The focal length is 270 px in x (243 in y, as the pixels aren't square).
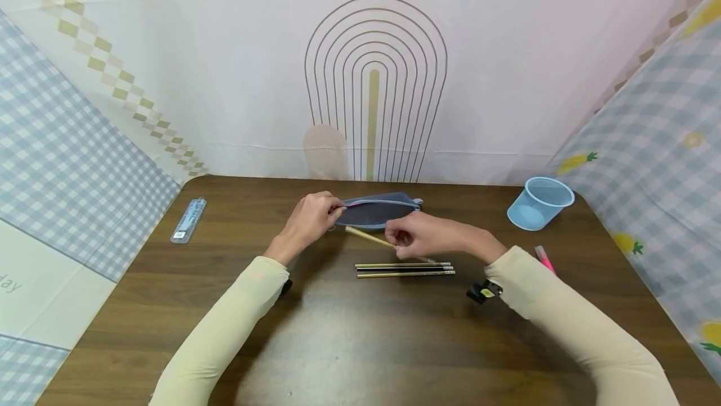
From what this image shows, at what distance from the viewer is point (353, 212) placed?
606 mm

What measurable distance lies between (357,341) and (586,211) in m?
0.624

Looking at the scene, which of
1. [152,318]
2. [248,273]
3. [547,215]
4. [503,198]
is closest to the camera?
[248,273]

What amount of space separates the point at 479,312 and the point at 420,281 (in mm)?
115

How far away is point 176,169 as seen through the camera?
2.135 feet

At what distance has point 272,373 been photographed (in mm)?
414

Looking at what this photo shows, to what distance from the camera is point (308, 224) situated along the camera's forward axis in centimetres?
44.4

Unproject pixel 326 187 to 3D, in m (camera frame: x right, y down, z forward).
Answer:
(-0.082, -0.046, 0.692)

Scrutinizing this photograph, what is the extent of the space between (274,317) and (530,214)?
56.8 centimetres

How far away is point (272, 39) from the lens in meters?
0.418

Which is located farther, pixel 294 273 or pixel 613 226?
pixel 613 226

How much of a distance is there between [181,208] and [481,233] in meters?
0.639

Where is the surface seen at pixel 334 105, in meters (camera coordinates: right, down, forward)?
(-0.047, -0.210, 0.522)

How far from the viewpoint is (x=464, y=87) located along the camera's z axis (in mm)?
465

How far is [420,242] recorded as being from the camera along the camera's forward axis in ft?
1.307

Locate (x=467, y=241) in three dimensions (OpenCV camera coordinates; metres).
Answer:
(0.152, 0.059, 0.373)

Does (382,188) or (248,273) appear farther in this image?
(382,188)

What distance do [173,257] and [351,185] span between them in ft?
1.387

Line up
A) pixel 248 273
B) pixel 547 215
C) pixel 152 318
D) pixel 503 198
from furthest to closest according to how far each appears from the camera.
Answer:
pixel 503 198
pixel 547 215
pixel 152 318
pixel 248 273

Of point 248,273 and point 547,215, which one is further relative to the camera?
point 547,215

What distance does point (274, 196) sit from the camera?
670 millimetres

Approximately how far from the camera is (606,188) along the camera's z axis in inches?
24.28

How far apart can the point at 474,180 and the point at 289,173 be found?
472 mm
